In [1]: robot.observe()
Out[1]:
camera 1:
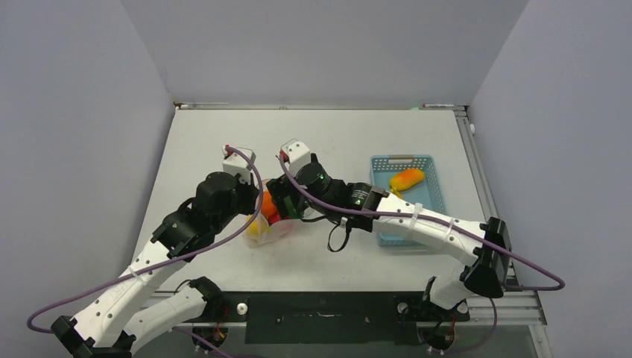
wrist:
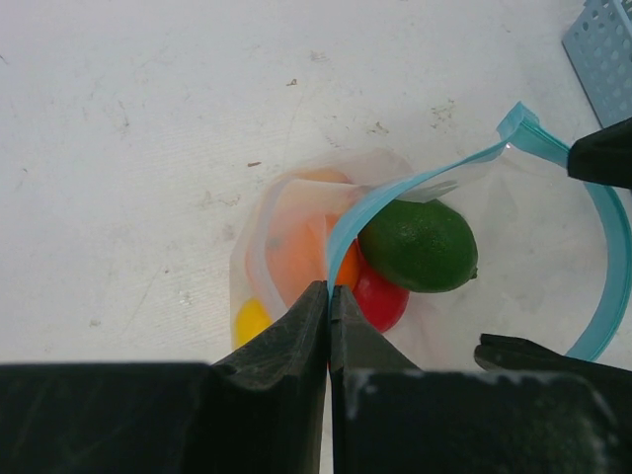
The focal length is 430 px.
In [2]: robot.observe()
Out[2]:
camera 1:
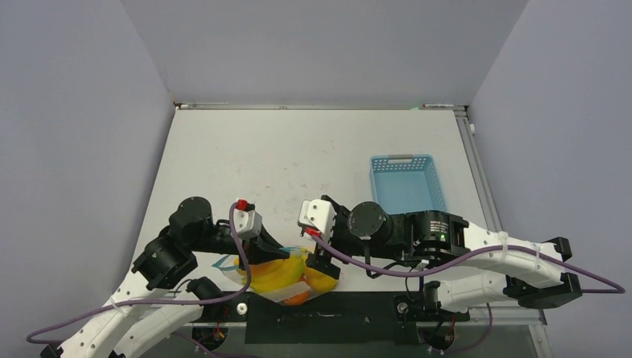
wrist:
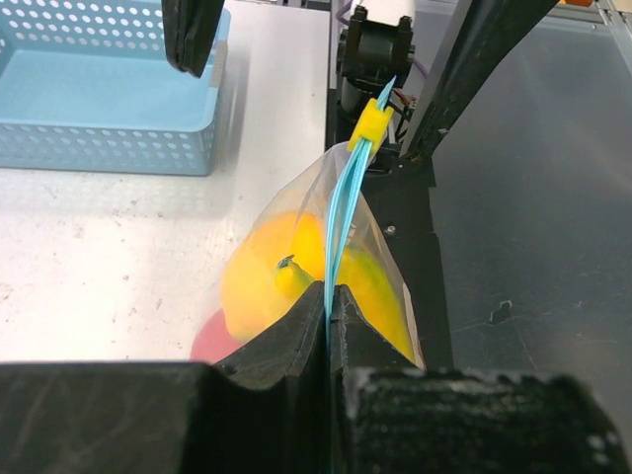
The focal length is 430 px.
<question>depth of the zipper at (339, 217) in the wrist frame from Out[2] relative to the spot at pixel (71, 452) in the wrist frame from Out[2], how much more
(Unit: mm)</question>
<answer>108 mm</answer>
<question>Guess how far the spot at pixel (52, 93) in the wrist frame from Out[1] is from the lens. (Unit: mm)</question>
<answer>416 mm</answer>
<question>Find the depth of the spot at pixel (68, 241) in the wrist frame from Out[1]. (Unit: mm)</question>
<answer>386 mm</answer>
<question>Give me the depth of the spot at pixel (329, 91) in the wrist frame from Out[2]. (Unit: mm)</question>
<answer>595 mm</answer>
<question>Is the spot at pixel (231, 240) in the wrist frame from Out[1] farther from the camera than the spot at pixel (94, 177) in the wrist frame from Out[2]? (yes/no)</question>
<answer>no</answer>
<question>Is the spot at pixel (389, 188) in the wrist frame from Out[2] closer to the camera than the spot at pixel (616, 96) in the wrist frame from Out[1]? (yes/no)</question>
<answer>no</answer>
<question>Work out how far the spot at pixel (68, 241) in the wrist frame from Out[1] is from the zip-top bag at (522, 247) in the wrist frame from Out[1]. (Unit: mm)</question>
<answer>412 mm</answer>
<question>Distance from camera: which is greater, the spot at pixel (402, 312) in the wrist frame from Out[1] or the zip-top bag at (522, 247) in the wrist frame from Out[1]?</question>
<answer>the zip-top bag at (522, 247) in the wrist frame from Out[1]</answer>
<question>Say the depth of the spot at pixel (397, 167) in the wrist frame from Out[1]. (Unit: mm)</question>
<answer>407 mm</answer>
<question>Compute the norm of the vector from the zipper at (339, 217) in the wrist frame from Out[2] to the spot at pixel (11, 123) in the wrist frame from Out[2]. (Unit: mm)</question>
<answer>421 mm</answer>
